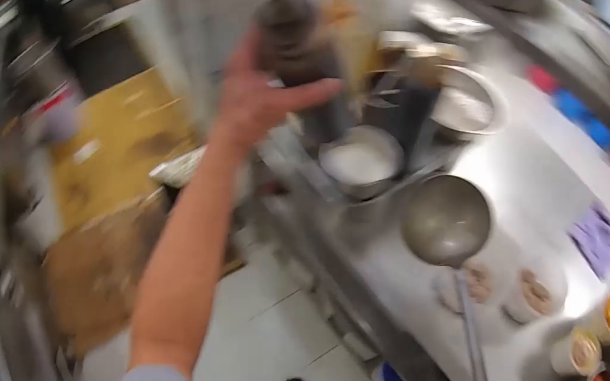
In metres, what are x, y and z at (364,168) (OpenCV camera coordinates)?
(0.106, -0.040, 0.656)

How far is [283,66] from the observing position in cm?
27.7

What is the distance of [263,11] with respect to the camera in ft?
0.855

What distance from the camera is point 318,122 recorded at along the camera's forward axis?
1.452 ft

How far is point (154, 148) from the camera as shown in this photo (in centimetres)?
181.4

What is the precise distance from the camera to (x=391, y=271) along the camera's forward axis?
70.4 cm

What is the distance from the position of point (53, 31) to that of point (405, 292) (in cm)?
273.0

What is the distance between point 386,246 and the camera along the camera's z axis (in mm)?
748

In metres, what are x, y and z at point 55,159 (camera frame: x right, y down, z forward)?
(-1.396, -0.187, 1.711)

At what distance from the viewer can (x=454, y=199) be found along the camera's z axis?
477 millimetres

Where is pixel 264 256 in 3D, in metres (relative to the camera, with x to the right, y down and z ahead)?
(-0.168, 0.274, 1.513)

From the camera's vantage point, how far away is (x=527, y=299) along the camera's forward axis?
0.643 meters

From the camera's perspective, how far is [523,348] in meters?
0.625
